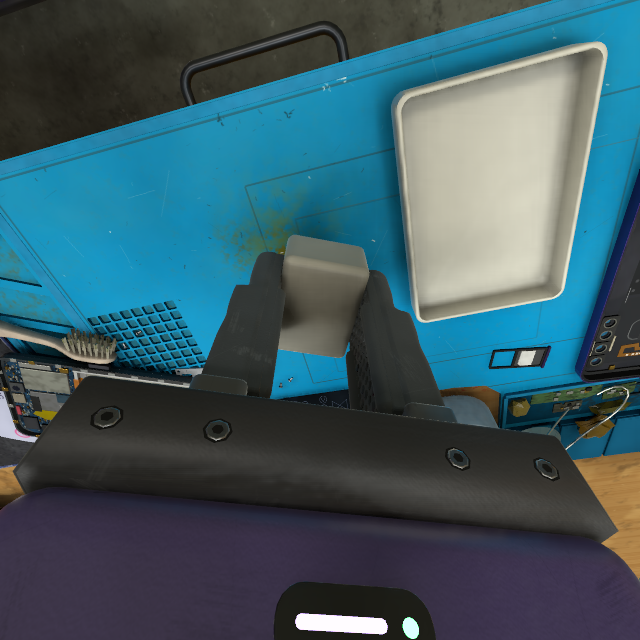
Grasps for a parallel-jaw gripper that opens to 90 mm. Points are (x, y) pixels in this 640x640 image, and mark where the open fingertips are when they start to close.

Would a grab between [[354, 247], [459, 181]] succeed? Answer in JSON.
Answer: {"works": true}

